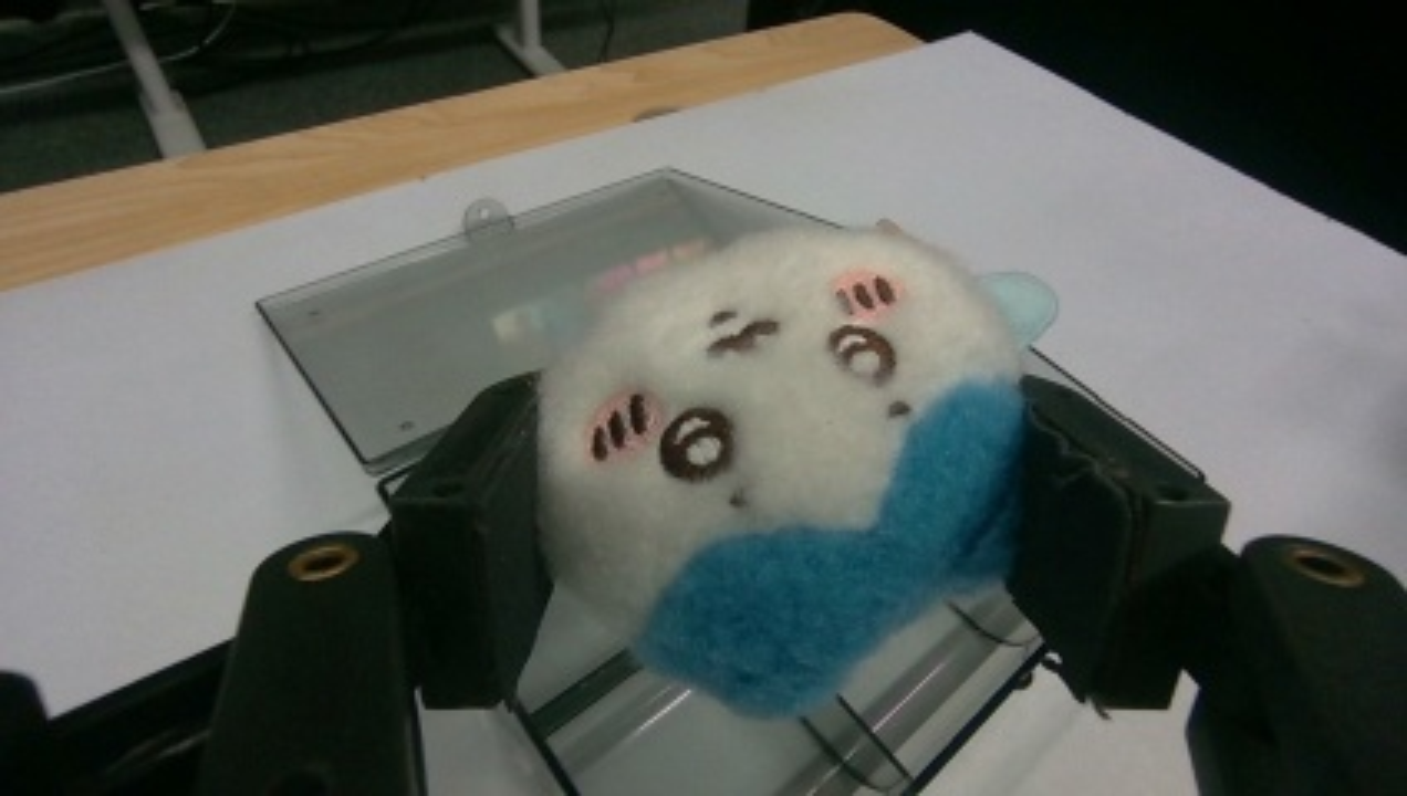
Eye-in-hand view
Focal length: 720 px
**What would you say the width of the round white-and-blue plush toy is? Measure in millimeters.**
54 mm

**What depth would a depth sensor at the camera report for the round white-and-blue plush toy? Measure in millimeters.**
68 mm

